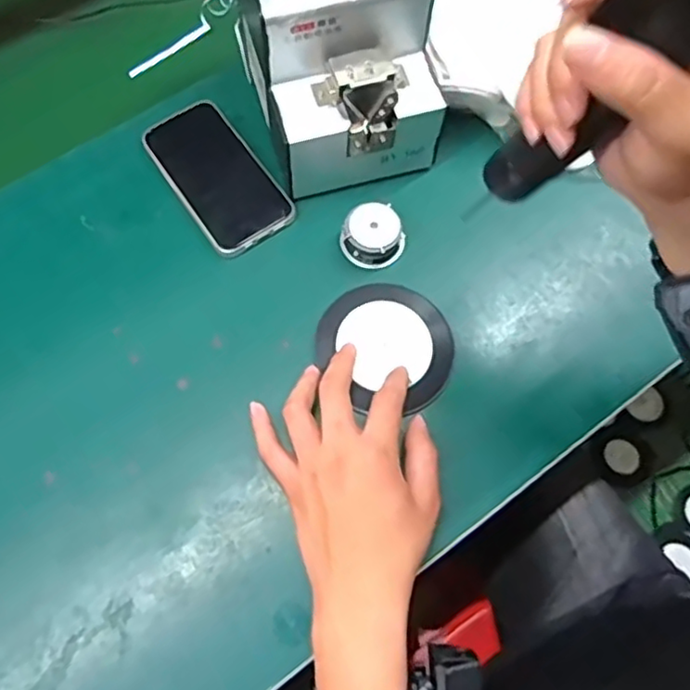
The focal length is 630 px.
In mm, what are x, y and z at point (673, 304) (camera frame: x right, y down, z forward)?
(161, -22, 326)

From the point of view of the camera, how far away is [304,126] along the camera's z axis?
0.45 meters

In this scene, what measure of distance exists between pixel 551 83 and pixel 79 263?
38.2 centimetres

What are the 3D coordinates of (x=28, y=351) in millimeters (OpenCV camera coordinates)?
(-248, 4, 472)

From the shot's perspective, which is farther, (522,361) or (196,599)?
(522,361)

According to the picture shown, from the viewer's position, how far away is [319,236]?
1.650 feet

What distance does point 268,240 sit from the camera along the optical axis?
1.628 feet

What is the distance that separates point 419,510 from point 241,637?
5.47 inches

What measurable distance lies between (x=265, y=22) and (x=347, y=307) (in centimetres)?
21.1

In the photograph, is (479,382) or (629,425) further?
(629,425)

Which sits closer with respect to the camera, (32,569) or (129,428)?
(32,569)

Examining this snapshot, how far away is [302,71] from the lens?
45.5 centimetres

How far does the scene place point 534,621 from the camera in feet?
2.00

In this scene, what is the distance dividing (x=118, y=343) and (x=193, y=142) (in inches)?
7.28

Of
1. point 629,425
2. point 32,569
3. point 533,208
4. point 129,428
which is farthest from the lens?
point 629,425

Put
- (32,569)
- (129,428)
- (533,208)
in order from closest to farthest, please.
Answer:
(32,569), (129,428), (533,208)

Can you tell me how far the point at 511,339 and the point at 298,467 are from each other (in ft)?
0.62

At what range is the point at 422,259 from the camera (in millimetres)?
495

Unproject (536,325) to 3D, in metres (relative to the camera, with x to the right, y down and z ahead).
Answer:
(0.142, -0.018, 0.486)

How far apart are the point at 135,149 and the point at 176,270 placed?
12.1 cm

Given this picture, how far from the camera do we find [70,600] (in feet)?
1.34

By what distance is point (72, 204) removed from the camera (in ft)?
1.66

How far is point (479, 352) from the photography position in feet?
1.58
